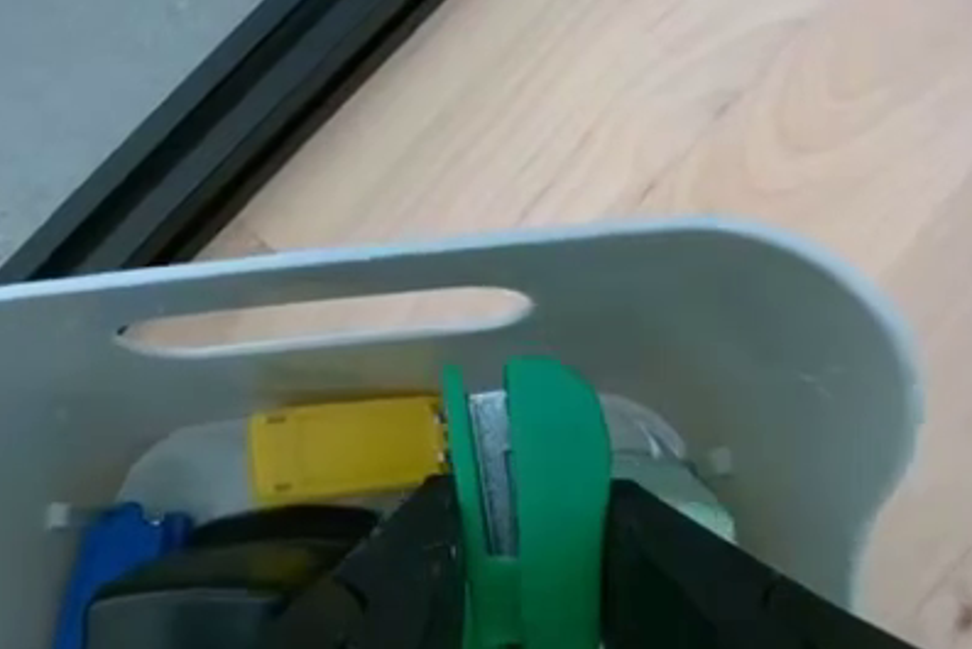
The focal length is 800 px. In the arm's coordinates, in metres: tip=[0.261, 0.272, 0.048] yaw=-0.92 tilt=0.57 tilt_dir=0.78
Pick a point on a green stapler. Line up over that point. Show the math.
Green stapler: pixel (522, 503)
Going straight down, the gripper lands at: (522, 502)
Error right in the image ≈ 0.000 m
Error up in the image ≈ -0.001 m
Image right, in the arm's axes = (cos(yaw), sin(yaw)) = (cos(-0.92), sin(-0.92)) = (0.606, -0.796)
Image up, in the arm's axes = (-sin(yaw), cos(yaw)) = (0.796, 0.606)
Move = error right × image right + error up × image up = 0.000 × (0.606, -0.796) + (-0.001) × (0.796, 0.606) = (-0.001, -0.001) m
New position = tip + move = (0.261, 0.272) + (-0.001, -0.001) = (0.260, 0.271) m
Length of the move = √((-0.001)² + (-0.001)²) = 0.001 m
Lined up already (within 0.02 m)? 0.001 < 0.02, so yes
